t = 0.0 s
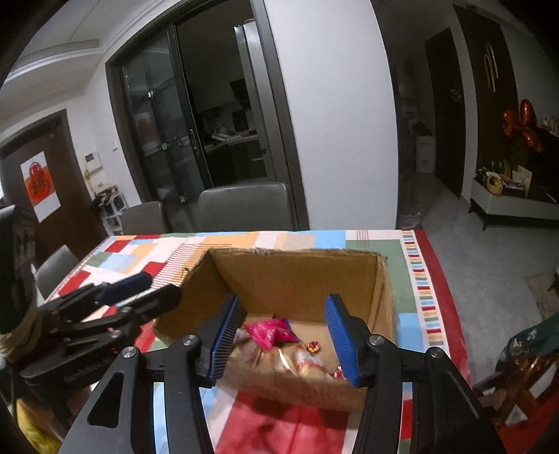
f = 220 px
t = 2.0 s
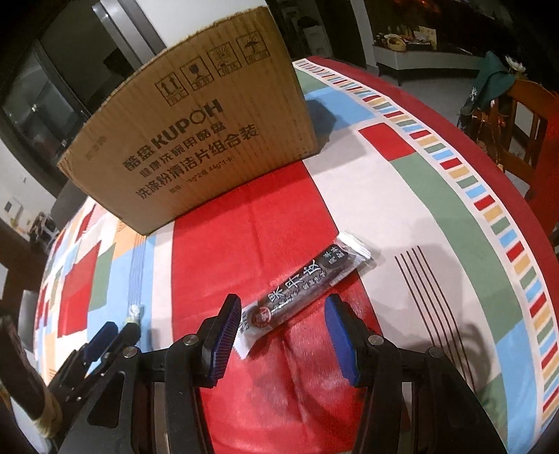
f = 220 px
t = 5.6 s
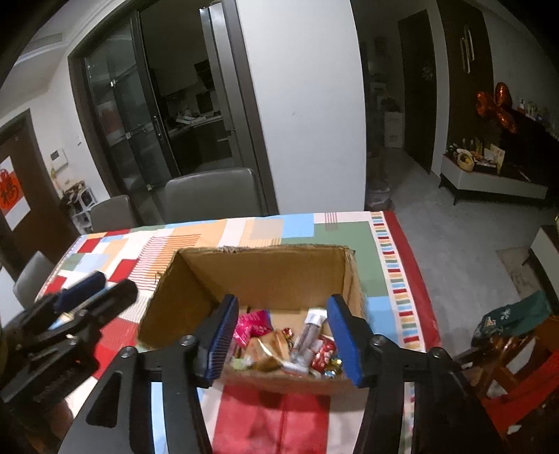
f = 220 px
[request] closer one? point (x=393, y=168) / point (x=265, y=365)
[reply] point (x=265, y=365)
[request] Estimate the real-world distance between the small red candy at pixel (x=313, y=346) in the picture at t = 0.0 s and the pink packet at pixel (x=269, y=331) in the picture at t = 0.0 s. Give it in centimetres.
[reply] approximately 7 cm
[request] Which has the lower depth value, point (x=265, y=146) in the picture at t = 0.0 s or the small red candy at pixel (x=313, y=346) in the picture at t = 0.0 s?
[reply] the small red candy at pixel (x=313, y=346) in the picture at t = 0.0 s
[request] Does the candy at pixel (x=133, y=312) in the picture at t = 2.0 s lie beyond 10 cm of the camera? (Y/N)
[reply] Y
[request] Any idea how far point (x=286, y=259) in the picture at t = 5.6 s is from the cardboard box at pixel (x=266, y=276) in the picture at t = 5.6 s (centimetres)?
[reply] approximately 5 cm
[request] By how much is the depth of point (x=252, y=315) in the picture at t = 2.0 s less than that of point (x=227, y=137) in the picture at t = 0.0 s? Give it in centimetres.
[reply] 315 cm
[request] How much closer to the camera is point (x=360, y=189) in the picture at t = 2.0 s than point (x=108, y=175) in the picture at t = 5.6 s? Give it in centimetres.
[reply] 128 cm
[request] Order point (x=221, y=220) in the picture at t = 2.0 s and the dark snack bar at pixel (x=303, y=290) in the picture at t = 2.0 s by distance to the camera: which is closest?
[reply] the dark snack bar at pixel (x=303, y=290) in the picture at t = 2.0 s
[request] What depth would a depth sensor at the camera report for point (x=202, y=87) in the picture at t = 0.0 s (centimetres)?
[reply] approximately 285 cm
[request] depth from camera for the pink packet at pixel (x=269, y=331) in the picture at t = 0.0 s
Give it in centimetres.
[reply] approximately 29 cm
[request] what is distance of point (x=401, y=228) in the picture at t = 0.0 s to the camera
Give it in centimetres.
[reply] approximately 144 cm
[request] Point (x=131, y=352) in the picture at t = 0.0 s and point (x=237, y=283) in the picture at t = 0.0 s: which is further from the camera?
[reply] point (x=237, y=283) in the picture at t = 0.0 s
